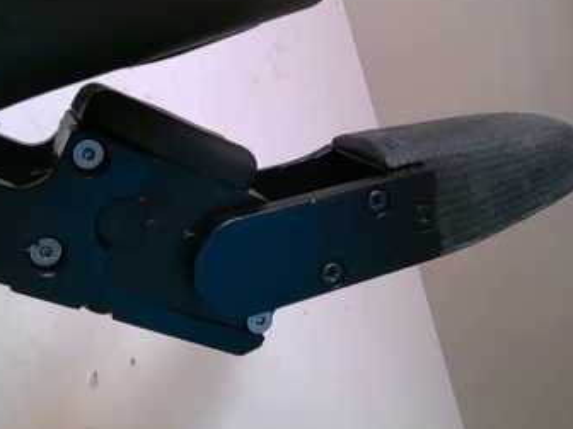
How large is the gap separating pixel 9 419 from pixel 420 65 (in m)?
0.47

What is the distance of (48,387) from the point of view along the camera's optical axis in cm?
21.8

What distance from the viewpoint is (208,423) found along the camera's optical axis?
30.5 centimetres

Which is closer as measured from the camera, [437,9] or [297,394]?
[297,394]

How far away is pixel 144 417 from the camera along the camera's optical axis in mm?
263

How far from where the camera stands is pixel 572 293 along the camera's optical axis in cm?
68.9

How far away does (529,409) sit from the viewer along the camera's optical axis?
0.79m

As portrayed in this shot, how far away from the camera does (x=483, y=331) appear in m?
0.74

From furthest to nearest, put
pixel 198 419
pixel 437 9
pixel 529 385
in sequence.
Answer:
pixel 529 385, pixel 437 9, pixel 198 419

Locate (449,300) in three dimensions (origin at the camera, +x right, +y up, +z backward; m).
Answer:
(0.171, -0.089, -0.719)

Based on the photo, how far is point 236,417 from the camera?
328mm

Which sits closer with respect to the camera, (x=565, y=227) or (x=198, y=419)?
(x=198, y=419)

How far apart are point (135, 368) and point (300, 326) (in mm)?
162

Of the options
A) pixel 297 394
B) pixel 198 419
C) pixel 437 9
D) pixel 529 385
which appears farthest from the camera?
pixel 529 385

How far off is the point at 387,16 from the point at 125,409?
1.361 ft

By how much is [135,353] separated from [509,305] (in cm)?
53.6

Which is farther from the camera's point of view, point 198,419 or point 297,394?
point 297,394

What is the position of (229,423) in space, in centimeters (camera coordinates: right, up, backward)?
(-2.7, -9.6, -32.1)

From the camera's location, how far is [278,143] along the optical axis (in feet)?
1.33

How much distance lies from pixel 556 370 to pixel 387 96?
376 mm

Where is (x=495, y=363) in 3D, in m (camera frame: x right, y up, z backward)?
(0.230, -0.163, -0.760)

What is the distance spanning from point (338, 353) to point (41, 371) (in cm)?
27.2

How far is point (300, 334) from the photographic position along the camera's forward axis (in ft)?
1.33
